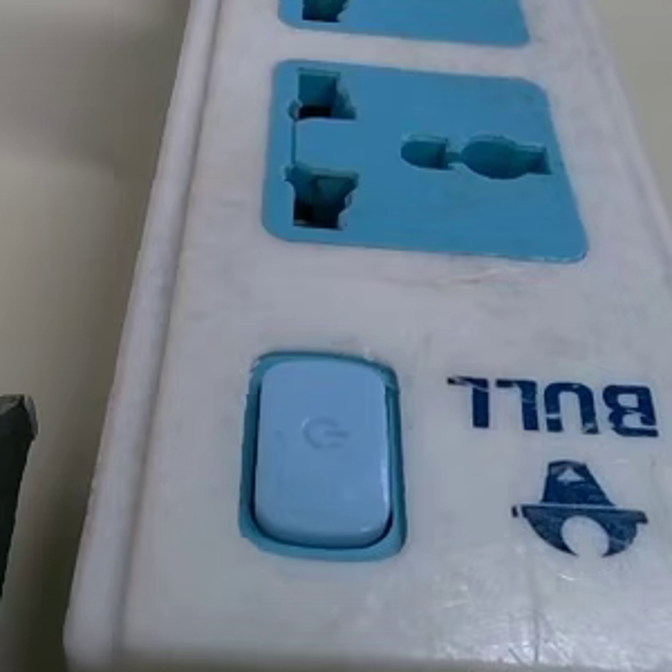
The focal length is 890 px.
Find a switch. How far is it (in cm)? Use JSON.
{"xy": [321, 453], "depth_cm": 7.1}
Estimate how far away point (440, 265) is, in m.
0.089
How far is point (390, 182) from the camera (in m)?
0.095
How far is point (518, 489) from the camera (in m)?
0.072
